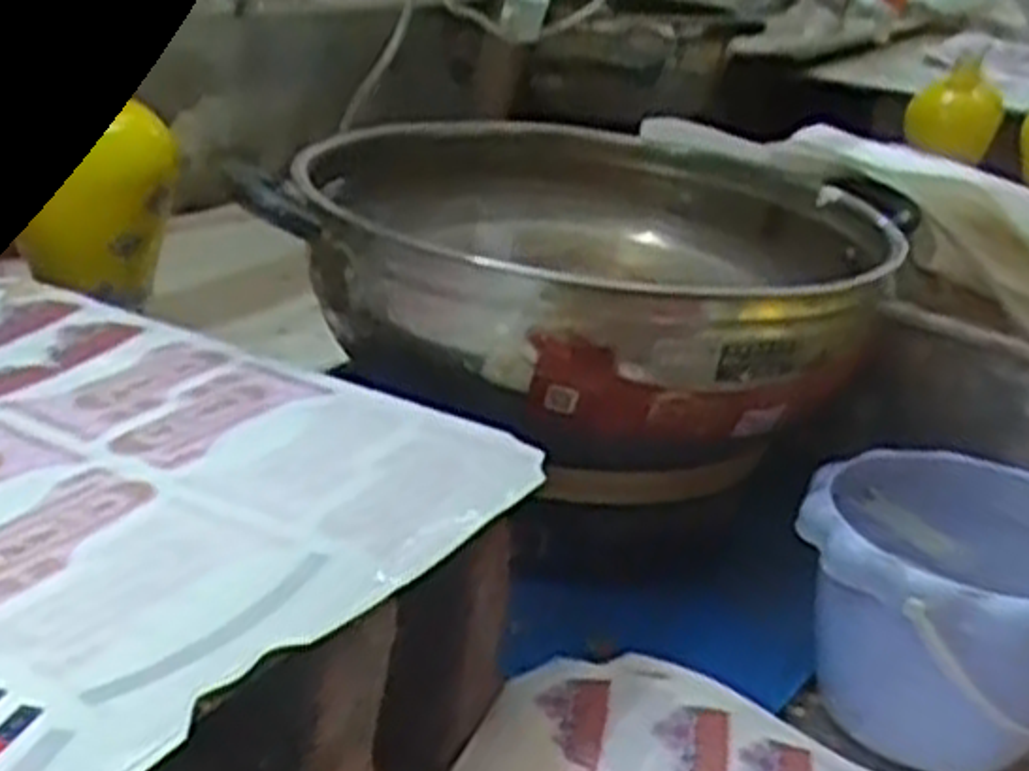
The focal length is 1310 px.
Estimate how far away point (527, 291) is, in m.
0.729
